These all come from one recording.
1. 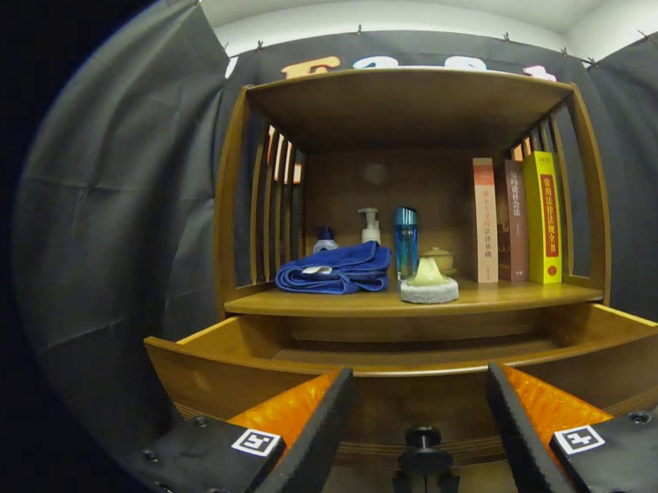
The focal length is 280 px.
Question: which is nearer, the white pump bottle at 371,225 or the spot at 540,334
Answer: The spot at 540,334 is nearer.

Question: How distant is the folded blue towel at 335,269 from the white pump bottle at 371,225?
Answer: Around 26.2 centimeters.

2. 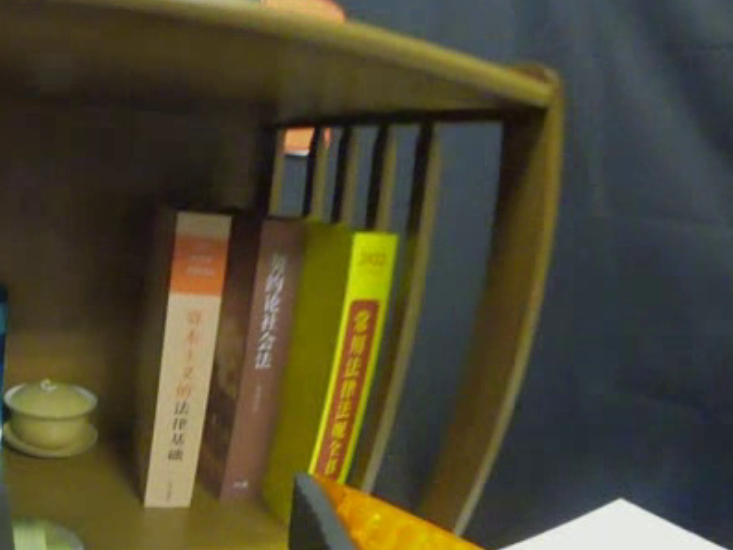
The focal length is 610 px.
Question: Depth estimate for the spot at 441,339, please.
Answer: Close to 144.1 centimeters.

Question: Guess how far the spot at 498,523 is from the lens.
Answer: About 149.9 centimeters from the camera.

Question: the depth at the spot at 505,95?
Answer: The spot at 505,95 sits about 35.6 centimeters away.

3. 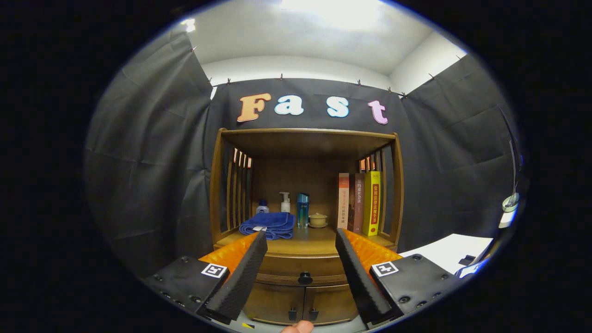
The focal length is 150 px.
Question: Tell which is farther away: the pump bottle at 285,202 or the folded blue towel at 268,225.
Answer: That's the pump bottle.

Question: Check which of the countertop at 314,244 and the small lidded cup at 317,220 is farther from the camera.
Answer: The small lidded cup lies farther out.

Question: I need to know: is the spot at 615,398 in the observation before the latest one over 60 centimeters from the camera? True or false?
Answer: True

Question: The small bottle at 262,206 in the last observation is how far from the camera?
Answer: Approximately 76.0 centimeters.

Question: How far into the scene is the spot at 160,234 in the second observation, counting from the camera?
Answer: The camera is 52.8 centimeters from the spot at 160,234 in the second observation.

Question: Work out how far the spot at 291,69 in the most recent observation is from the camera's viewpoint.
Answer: Maybe 179.4 centimeters.

